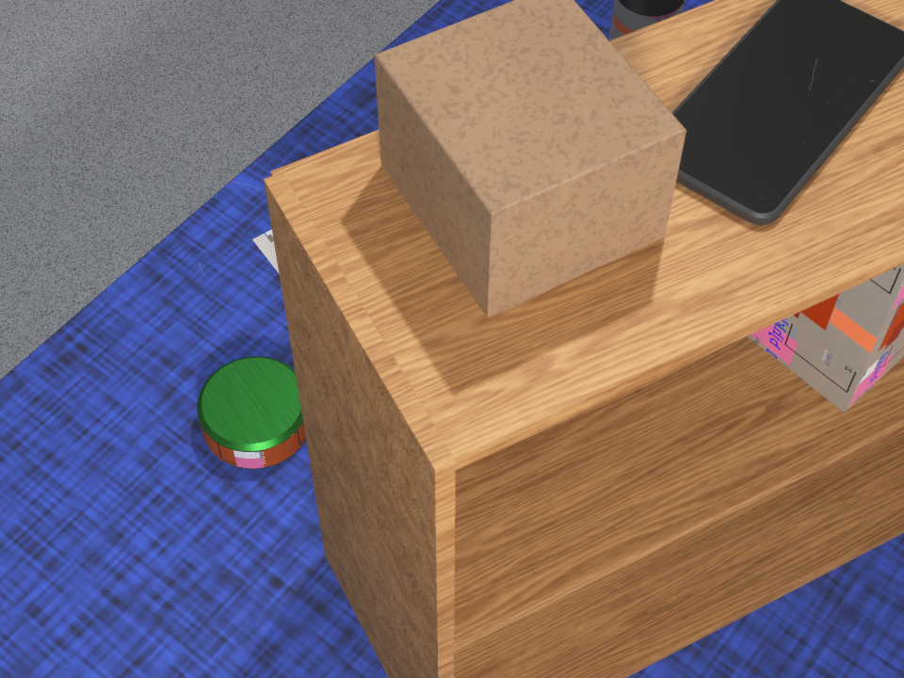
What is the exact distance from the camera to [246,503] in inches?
42.55

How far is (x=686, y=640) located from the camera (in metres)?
1.010

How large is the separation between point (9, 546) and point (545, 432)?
0.440 metres

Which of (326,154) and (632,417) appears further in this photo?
(632,417)

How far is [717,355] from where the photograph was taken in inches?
35.28

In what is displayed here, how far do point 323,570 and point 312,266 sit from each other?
1.387 feet

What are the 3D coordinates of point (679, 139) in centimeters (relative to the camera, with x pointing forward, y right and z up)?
(62.6, 9.9, 8.7)

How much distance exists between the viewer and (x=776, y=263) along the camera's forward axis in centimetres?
67.7

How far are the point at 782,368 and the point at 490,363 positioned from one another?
309 mm

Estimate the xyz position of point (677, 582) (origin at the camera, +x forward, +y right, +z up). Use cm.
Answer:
(103.5, 16.2, -17.5)

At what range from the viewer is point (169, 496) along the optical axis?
1084mm

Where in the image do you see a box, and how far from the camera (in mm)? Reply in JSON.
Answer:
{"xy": [526, 148], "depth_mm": 616}

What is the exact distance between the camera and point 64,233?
92.69 inches

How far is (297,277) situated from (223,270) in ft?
1.608

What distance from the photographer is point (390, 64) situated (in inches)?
25.33

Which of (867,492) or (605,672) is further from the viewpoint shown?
(867,492)

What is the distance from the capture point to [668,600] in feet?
3.369

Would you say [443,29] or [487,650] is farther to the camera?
[487,650]
